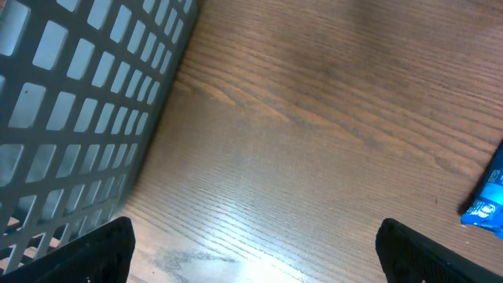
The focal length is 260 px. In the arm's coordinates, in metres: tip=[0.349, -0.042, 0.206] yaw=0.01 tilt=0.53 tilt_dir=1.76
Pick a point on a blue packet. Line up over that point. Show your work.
Blue packet: at (482, 215)
Spot straight below the gripper: (270, 181)
Error right in the picture ≈ 0.225 m
Error up in the picture ≈ -0.030 m
Picture right, in the arm's axes = (cos(yaw), sin(yaw)) = (cos(0.01), sin(0.01)) = (1.000, 0.010)
Picture up, in the arm's axes = (-sin(yaw), cos(yaw)) = (-0.010, 1.000)
Move = error right × picture right + error up × picture up = 0.225 × (1.000, 0.010) + (-0.030) × (-0.010, 1.000) = (0.225, -0.028) m
Target = tip + move = (0.349, -0.042) + (0.225, -0.028) = (0.574, -0.070) m
Distance to move = √(0.225² + (-0.028)²) = 0.227 m
Lined up before the move (within 0.02 m)? 0.227 ≥ 0.02, so no
